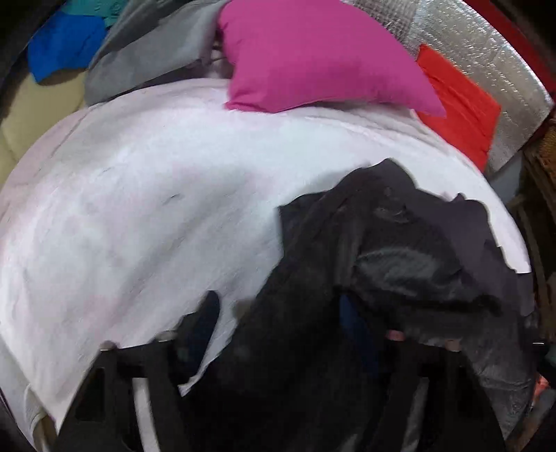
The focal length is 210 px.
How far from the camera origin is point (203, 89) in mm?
279

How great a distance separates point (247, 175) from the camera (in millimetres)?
190

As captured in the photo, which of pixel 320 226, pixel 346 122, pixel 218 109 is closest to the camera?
pixel 320 226

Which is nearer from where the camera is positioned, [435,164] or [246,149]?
[246,149]

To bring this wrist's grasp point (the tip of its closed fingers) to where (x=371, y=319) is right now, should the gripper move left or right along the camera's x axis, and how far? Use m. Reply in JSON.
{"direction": "right", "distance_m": 0.040}

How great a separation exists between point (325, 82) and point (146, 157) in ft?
0.806

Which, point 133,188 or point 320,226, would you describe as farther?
point 133,188

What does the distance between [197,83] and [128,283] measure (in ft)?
1.172

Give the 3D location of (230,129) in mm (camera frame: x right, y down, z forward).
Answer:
(-55, -126, 221)

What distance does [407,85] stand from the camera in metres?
0.239

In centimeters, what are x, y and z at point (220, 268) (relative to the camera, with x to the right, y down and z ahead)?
(-4.0, 2.1, 14.5)

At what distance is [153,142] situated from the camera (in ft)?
0.646

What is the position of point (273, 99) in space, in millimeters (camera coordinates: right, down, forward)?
(-6, -185, 243)

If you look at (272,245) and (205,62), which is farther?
(205,62)

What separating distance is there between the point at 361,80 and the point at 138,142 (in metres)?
0.309

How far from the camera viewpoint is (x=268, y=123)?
238mm

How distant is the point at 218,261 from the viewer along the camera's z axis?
0.482 ft

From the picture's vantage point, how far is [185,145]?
0.199 meters

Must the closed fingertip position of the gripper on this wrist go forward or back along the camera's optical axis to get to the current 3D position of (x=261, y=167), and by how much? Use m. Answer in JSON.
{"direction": "forward", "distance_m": 0.067}

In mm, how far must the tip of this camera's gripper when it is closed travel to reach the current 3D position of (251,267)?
30

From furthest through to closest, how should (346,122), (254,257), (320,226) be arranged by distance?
(346,122)
(254,257)
(320,226)

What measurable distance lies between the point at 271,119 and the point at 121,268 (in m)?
0.238

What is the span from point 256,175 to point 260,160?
22mm

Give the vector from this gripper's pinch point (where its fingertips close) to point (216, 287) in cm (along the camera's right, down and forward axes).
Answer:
(-4.1, -0.2, 0.8)

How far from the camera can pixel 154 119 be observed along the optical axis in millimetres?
219

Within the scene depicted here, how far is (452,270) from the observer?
4.75 inches
